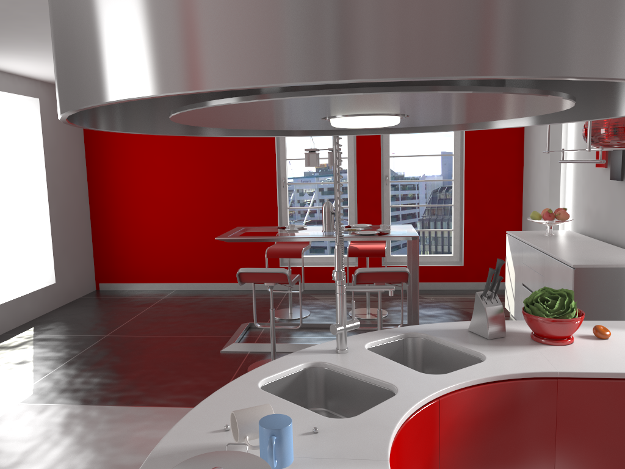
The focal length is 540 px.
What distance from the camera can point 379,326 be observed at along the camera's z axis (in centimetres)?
412

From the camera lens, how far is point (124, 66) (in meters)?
0.36

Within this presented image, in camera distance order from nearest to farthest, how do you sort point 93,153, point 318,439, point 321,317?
point 318,439, point 321,317, point 93,153

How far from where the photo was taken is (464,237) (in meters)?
6.65

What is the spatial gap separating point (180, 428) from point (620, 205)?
4.19m

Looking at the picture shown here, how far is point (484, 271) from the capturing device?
667cm

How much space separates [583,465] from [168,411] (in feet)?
8.45

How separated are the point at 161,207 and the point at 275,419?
605 centimetres

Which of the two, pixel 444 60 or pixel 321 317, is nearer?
pixel 444 60

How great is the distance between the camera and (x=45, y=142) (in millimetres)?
6154

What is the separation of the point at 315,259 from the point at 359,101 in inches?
258

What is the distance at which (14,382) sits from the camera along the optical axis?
4.15 metres

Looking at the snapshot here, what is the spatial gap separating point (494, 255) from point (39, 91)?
5.63 m

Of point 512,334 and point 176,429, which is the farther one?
point 512,334

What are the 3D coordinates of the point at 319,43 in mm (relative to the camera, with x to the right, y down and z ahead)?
(4, -109, 310)

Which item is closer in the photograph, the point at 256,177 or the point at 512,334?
the point at 512,334

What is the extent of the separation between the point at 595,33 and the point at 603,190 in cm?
504

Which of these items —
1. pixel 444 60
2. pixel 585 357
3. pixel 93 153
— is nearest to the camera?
pixel 444 60

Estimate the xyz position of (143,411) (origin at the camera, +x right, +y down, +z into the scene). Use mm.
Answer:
(-1123, 1176, 3601)

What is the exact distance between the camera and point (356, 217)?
22.6ft

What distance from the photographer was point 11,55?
15.4ft

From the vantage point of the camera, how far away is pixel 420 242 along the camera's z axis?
684 cm

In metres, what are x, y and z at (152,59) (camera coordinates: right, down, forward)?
(-0.10, -0.11, 0.35)
